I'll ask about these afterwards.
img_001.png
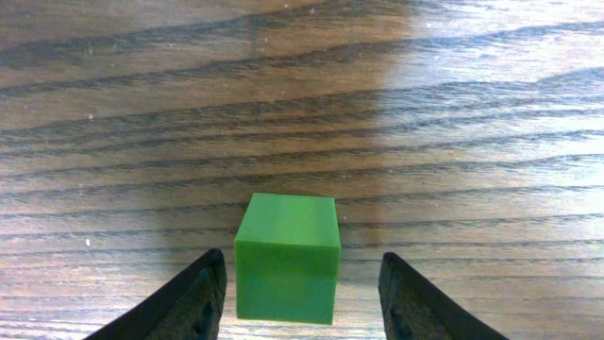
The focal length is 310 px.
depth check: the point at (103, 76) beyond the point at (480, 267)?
No.
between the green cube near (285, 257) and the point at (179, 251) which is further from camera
The point at (179, 251).
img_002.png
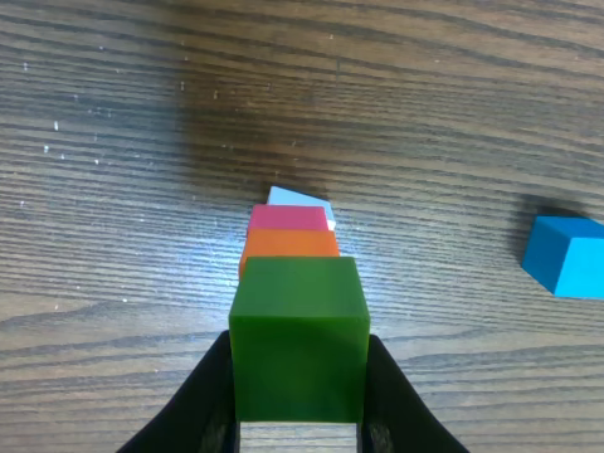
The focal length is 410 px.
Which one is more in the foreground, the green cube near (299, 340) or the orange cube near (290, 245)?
The green cube.
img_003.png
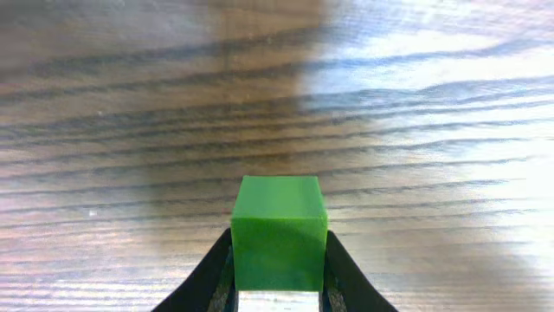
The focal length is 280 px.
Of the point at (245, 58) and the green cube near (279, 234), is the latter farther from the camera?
No.
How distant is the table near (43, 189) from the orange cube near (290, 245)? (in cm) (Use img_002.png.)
12.4 centimeters.
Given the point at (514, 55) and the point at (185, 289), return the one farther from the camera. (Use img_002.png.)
The point at (185, 289).
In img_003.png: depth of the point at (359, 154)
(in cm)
12.0 centimeters.
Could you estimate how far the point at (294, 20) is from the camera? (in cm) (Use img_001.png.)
7.9 centimeters.
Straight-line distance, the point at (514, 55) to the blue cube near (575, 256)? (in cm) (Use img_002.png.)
8.1 centimeters.
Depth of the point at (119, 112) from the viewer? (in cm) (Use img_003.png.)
10.9 centimeters.
